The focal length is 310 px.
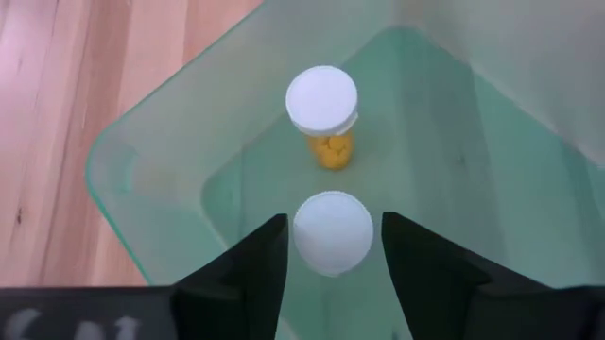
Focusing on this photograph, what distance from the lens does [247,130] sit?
18.4 cm

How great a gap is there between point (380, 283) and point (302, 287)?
0.127 ft

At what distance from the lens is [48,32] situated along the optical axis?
0.767ft

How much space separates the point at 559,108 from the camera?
0.153 meters

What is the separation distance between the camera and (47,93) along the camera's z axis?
0.218 m

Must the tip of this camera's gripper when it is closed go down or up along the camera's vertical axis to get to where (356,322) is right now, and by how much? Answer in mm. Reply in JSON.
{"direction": "down", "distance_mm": 53}

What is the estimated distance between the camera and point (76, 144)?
7.96 inches

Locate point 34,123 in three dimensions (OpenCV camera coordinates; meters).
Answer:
(-0.190, -0.035, 0.212)

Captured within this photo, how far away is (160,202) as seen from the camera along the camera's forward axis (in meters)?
0.181

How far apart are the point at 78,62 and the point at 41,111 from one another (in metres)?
0.044

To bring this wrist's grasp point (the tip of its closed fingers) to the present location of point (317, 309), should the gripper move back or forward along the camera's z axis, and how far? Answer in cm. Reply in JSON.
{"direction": "forward", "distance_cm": 4.2}

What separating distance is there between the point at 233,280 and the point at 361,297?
0.106 m

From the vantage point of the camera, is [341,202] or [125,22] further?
[125,22]

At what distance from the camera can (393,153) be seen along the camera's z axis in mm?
166

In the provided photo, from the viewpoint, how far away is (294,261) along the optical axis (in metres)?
0.159

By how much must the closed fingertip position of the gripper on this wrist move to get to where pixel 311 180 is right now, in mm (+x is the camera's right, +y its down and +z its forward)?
(-7, -15, 59)

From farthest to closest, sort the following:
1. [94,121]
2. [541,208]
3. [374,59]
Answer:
[94,121] → [374,59] → [541,208]

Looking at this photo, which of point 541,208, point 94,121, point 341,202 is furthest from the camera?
point 94,121

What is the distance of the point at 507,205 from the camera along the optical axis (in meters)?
0.150

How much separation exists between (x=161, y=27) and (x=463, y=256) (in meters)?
0.237

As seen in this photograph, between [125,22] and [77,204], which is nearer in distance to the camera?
[77,204]

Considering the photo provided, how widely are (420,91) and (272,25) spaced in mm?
103

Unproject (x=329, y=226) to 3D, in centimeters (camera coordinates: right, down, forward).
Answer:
(0.8, 1.7, 9.7)

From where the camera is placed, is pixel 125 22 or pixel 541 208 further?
pixel 125 22

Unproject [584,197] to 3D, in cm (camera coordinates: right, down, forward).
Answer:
(13.4, 1.2, 14.6)

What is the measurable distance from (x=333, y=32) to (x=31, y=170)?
21.8 cm

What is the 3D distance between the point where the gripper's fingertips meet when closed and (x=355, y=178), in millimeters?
61
